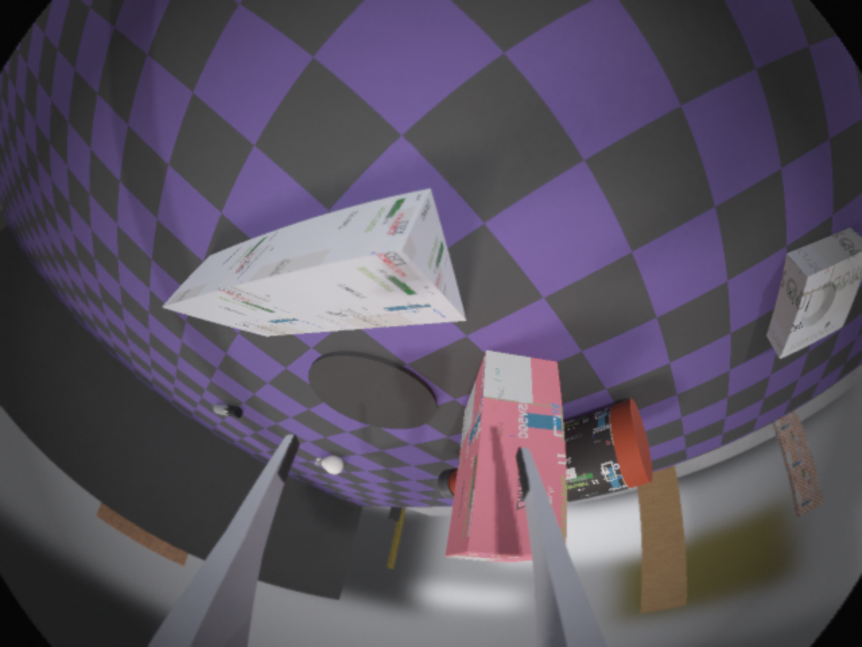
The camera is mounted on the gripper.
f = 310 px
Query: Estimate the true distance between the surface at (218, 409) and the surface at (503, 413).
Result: About 35.9 centimeters.
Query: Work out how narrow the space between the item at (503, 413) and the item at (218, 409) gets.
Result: About 27.9 centimeters.
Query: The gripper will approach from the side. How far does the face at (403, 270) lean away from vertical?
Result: About 57°.
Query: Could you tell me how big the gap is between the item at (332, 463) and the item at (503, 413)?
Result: About 22.1 centimeters.
